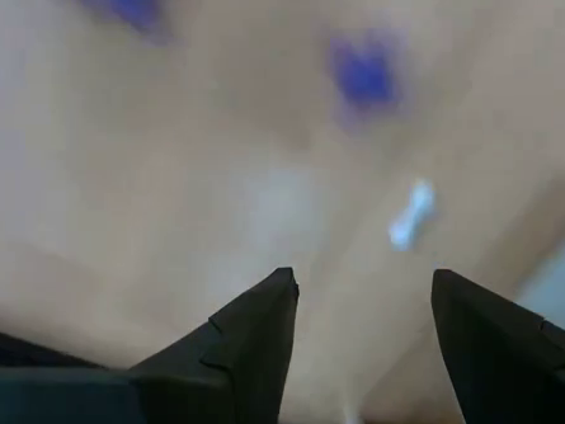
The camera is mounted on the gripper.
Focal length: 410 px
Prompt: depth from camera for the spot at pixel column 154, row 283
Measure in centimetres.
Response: About 17.0 centimetres from the camera.

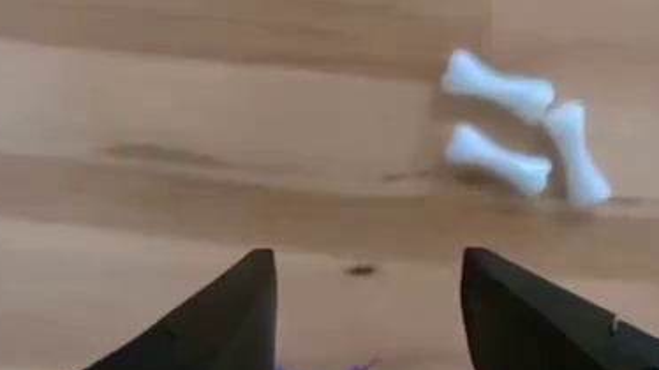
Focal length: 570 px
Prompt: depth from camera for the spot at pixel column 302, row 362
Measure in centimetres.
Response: About 15.3 centimetres from the camera.

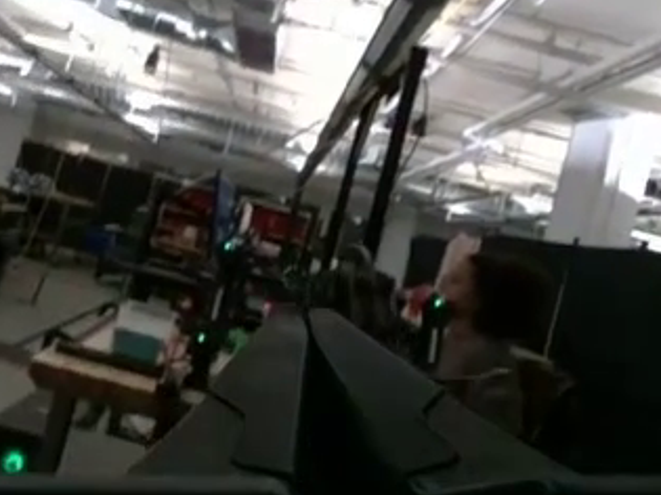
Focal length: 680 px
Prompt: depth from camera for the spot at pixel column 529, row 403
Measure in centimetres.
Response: About 210.1 centimetres from the camera.

